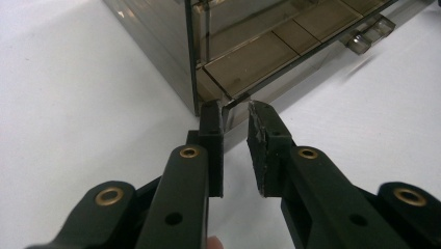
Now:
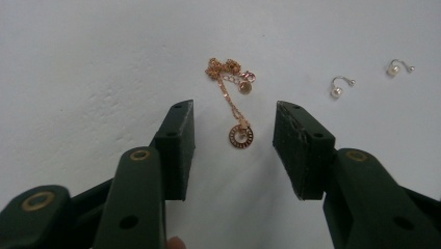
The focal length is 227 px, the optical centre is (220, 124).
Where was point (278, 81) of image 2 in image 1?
out of view
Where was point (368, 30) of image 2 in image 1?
out of view
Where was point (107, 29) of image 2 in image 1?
out of view
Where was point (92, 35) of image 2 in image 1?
out of view
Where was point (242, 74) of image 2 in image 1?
out of view
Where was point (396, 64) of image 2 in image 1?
out of view
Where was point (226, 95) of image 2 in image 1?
out of view
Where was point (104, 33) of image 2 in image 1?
out of view
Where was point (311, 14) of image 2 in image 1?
out of view
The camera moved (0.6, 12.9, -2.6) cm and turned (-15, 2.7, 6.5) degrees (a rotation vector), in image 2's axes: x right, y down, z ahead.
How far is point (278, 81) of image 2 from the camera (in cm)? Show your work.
In image 1: out of view, so can't triangulate
Estimated depth: about 12.5 cm
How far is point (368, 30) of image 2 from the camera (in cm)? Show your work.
In image 1: out of view, so can't triangulate
Estimated depth: about 13.6 cm
